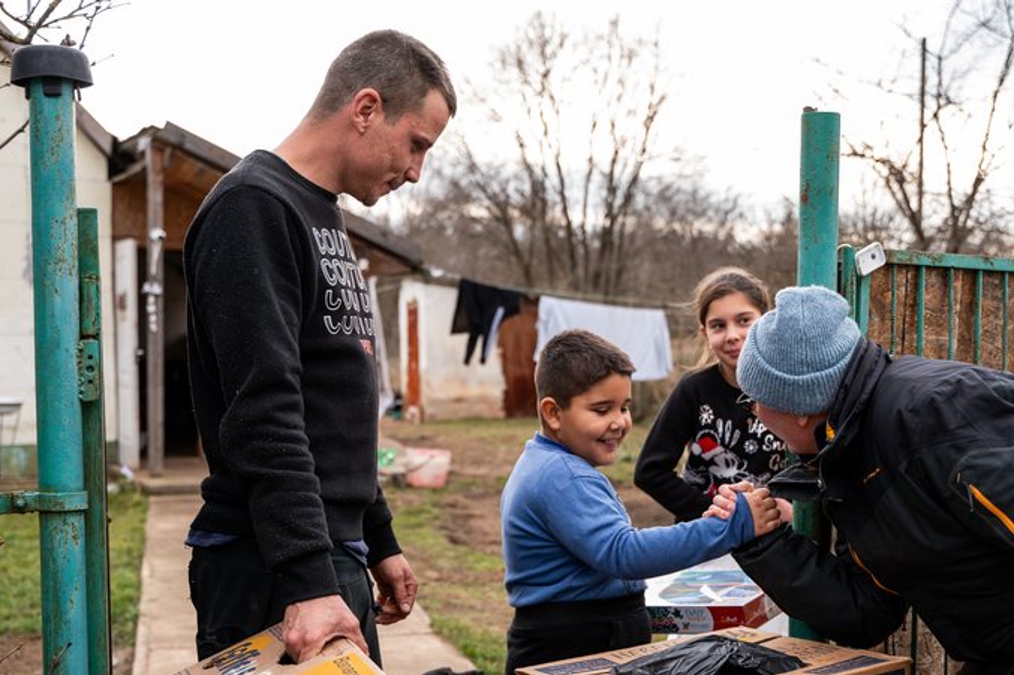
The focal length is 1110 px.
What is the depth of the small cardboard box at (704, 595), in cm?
310.5
